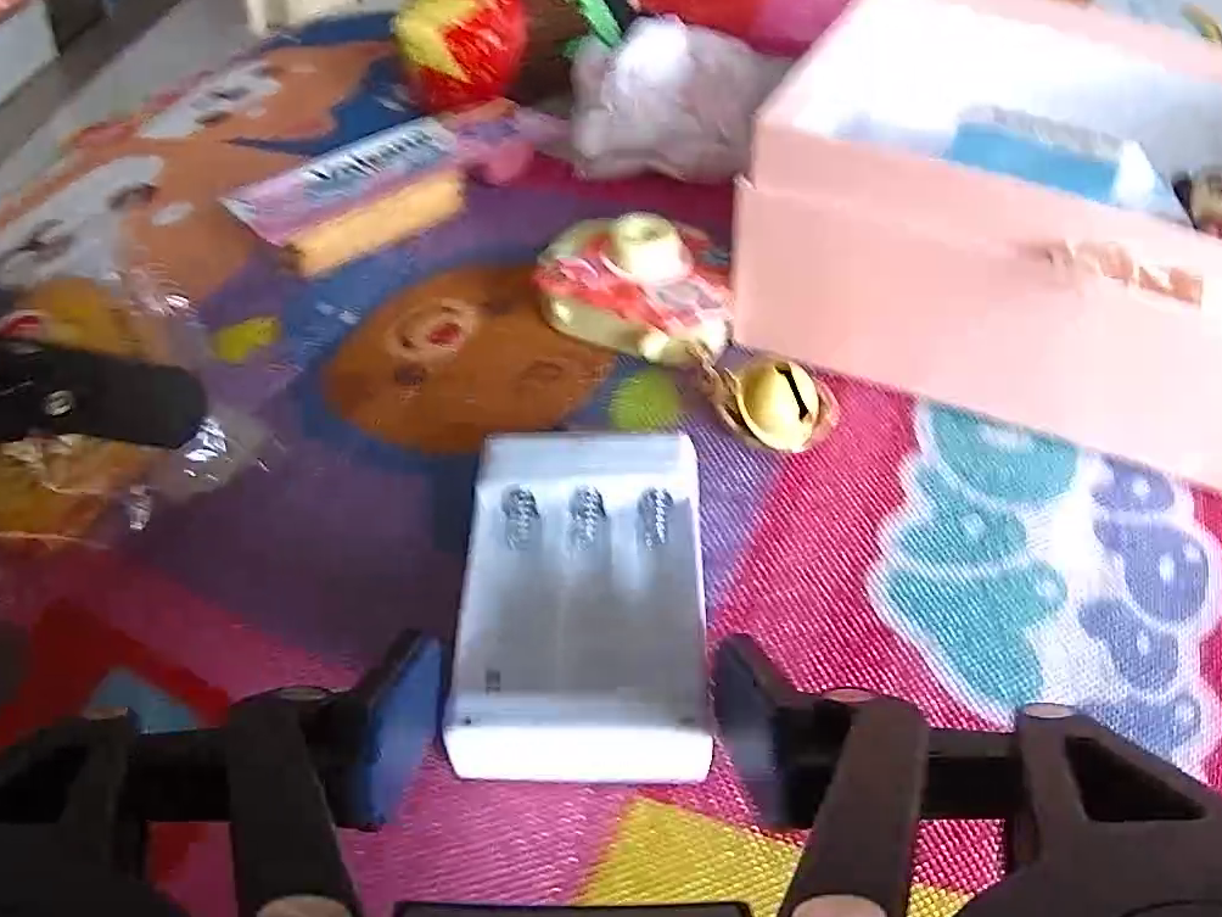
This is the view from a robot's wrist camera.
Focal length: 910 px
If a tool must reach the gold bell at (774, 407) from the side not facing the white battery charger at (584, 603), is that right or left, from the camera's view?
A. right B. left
A
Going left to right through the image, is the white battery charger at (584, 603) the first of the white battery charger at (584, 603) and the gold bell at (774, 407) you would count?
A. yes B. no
A
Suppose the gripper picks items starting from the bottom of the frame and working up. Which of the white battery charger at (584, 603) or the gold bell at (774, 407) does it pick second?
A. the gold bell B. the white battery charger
A
